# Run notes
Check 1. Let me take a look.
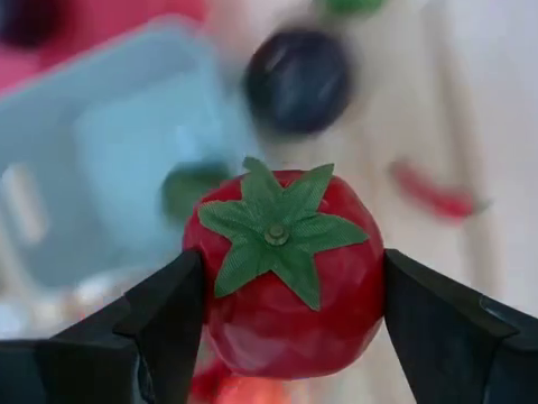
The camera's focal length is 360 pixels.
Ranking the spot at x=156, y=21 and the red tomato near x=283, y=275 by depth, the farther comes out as the spot at x=156, y=21.
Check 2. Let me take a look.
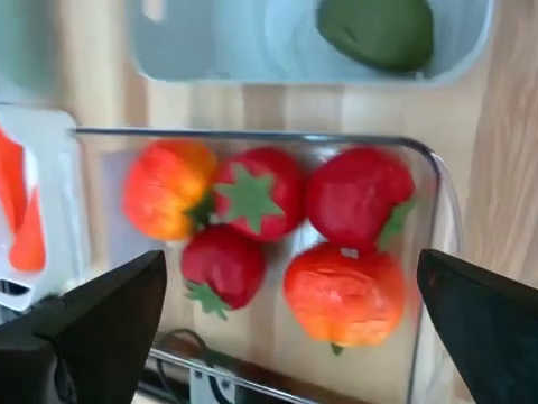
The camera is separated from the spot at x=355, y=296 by 0.23 metres.
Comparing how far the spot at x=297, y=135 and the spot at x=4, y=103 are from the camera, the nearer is the spot at x=297, y=135.
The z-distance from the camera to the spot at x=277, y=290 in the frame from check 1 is 0.09 metres.
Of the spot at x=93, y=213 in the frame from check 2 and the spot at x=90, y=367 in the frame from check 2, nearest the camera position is the spot at x=90, y=367 in the frame from check 2.
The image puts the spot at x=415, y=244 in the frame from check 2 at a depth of 0.27 metres.
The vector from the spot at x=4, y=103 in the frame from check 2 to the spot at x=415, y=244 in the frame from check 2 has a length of 0.38 metres.
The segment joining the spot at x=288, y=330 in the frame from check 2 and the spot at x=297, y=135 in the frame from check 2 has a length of 0.17 metres.
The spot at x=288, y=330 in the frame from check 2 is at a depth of 0.33 metres.
